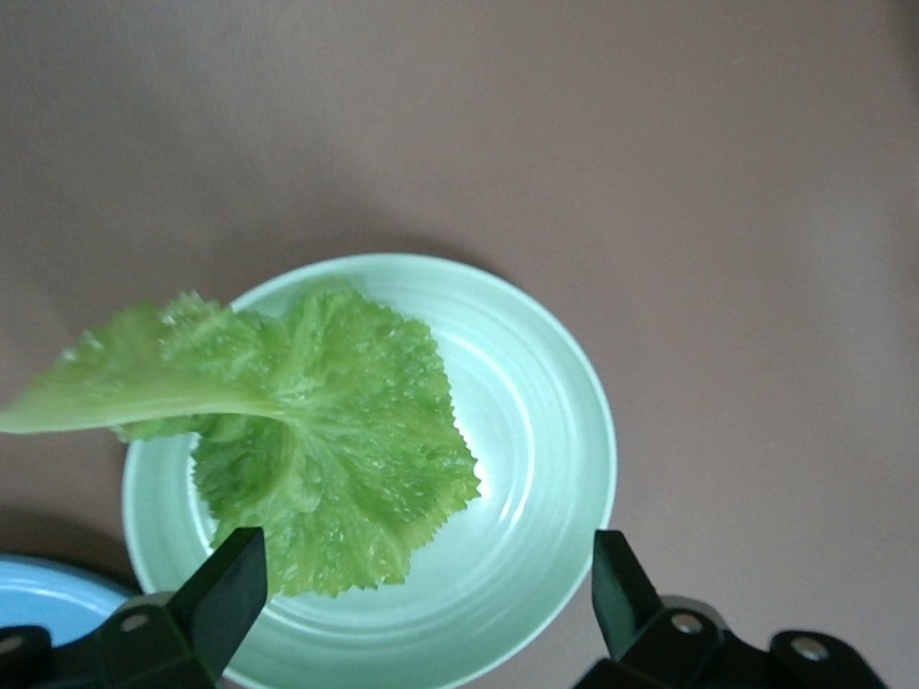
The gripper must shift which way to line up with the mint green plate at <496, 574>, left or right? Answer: Right
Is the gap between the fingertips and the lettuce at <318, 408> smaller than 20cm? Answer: Yep
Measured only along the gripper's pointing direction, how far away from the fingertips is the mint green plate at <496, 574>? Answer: Around 9.6cm
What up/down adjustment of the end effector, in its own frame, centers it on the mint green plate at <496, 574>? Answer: Down by 5.3cm
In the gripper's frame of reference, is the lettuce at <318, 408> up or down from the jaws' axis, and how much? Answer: Up by 3.5cm
